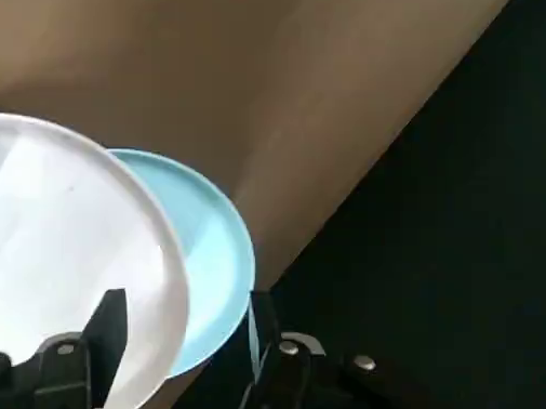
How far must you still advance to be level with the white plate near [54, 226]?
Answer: 8.3 cm or so.
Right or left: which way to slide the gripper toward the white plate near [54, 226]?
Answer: The white plate near [54, 226]? left.
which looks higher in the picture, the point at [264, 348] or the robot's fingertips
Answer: In the picture, the robot's fingertips appear higher than the point at [264, 348].
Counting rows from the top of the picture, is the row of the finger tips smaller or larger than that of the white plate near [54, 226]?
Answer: The row number is larger for the finger tips.
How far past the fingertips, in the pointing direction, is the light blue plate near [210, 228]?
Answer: About 14.2 cm.
